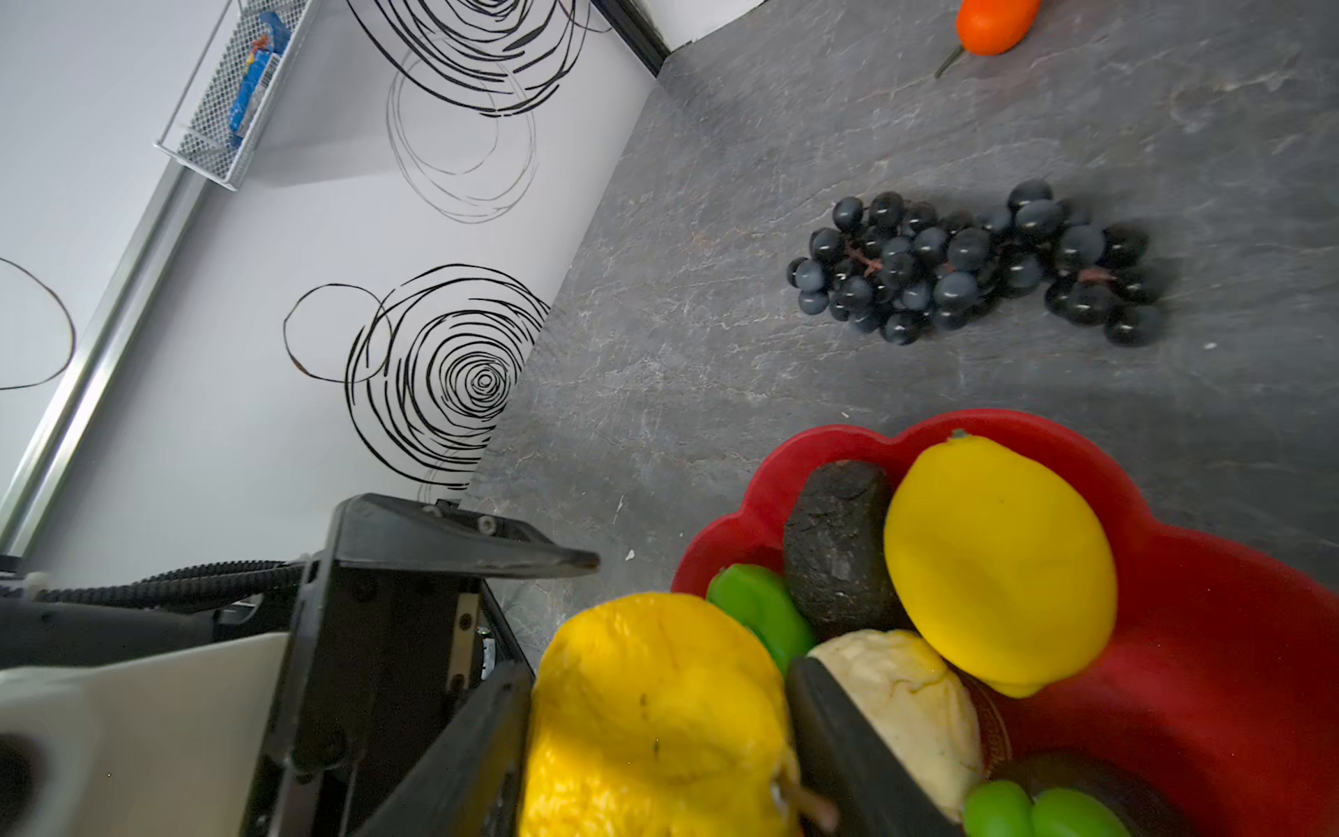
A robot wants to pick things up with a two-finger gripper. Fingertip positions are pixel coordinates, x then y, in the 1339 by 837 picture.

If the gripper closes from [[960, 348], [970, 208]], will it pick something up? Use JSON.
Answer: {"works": true}

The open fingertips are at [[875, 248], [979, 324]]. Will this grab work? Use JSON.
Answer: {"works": false, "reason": "slips"}

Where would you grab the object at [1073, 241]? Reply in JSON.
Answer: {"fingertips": [[934, 340], [946, 207]]}

